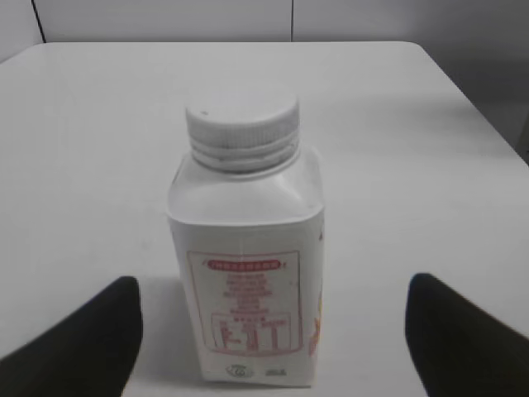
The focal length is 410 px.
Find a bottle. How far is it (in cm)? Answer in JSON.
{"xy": [245, 207], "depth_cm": 13.5}
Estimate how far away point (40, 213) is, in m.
0.30
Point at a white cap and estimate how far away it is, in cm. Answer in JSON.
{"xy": [243, 123], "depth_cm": 12.9}
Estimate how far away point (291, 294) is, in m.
0.15
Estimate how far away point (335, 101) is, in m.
0.46
